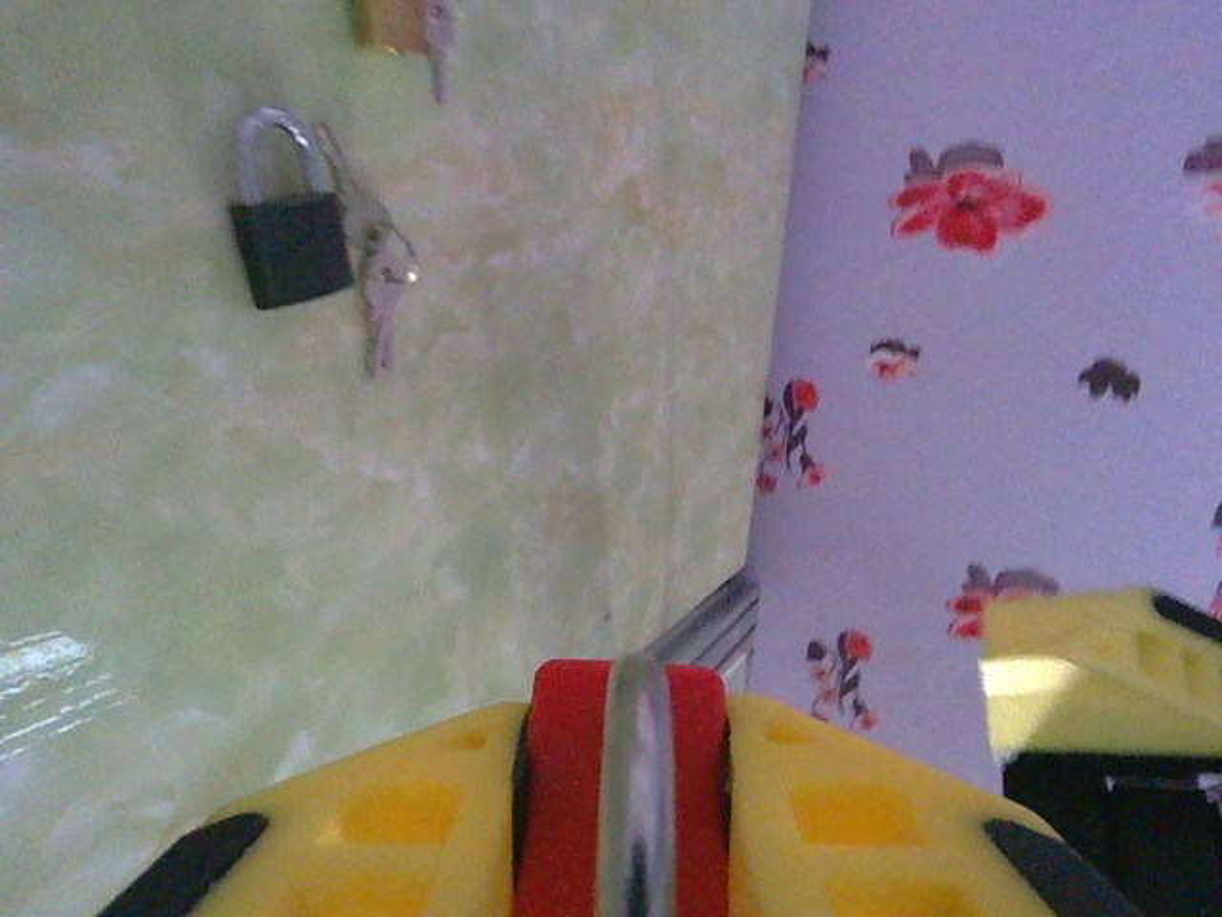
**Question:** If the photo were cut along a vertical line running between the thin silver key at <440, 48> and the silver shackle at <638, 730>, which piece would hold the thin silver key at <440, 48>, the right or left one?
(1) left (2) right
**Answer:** (1) left

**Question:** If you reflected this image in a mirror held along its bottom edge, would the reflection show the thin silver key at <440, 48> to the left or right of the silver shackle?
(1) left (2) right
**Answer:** (1) left

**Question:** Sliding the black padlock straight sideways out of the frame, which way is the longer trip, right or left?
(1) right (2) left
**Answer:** (1) right

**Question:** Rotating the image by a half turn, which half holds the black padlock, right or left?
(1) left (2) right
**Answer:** (2) right

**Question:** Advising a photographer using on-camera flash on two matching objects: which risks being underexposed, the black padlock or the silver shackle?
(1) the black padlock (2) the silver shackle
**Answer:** (1) the black padlock

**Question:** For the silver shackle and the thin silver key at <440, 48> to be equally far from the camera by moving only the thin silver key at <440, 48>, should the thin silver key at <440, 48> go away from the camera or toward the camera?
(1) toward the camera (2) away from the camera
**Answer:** (1) toward the camera

